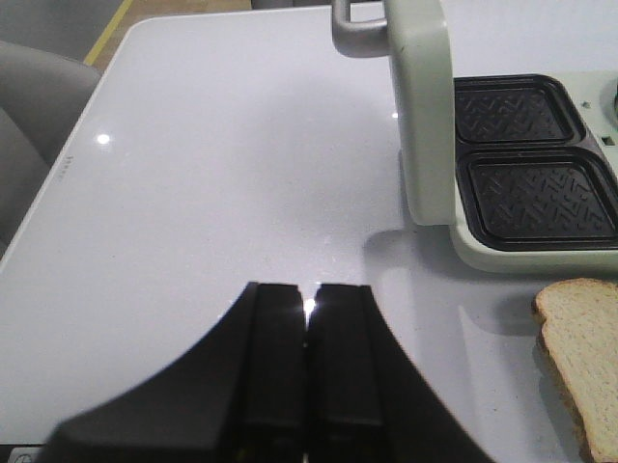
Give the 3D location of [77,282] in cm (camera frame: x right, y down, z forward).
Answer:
(-22.8, 7.1, 46.8)

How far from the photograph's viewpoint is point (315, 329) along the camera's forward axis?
101mm

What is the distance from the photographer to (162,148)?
599 mm

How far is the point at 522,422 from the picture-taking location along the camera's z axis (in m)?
0.353

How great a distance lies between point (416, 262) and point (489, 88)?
232 mm

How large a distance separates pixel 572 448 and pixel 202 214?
389 millimetres

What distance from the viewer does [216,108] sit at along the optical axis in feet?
2.132

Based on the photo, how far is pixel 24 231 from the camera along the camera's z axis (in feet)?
1.699

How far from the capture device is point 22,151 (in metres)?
0.680

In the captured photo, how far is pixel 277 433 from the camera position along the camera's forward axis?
0.072 m

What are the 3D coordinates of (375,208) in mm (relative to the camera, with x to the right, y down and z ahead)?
(70, -1, 504)

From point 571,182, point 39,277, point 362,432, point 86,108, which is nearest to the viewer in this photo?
point 362,432

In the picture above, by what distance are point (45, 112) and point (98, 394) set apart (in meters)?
0.467

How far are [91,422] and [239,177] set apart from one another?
496mm

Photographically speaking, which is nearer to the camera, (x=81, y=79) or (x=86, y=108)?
(x=86, y=108)

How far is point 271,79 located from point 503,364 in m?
0.487

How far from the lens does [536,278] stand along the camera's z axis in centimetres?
43.3

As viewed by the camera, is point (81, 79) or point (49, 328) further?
point (81, 79)

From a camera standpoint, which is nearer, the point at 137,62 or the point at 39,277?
the point at 39,277

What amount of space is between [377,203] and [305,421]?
0.442 metres

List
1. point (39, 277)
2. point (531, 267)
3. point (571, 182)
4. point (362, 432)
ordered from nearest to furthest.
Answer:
point (362, 432) → point (531, 267) → point (571, 182) → point (39, 277)

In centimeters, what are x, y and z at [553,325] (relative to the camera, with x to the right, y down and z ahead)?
(18.4, 8.7, 36.0)

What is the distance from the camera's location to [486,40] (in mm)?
708
